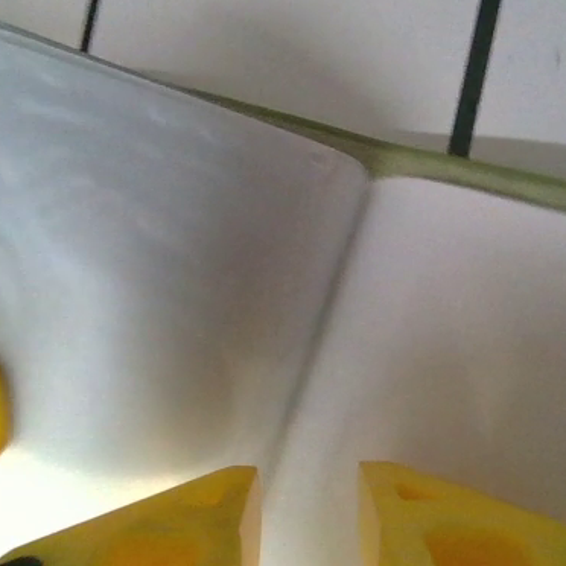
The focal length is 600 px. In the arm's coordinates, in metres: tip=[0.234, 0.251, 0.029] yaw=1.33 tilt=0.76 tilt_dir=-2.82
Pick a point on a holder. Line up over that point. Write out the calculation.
Holder: pixel (537, 330)
Going straight down, the gripper lands at: (351, 476)
Offset right in the picture ≈ 0.033 m
Offset up in the picture ≈ 0.025 m
Picture right, in the arm's axes = (cos(yaw), sin(yaw)) = (cos(1.33), sin(1.33)) = (0.238, 0.971)
Picture up, in the arm's axes = (-sin(yaw), cos(yaw)) = (-0.971, 0.238)
Move = offset right × picture right + offset up × picture up = 0.033 × (0.238, 0.971) + 0.025 × (-0.971, 0.238) = (-0.016, 0.038) m
New position = tip + move = (0.234, 0.251) + (-0.016, 0.038) = (0.218, 0.289) m
Distance to move = √((-0.016)² + 0.038²) = 0.041 m
Lined up before the move (within 0.02 m)? 0.041 ≥ 0.02, so no
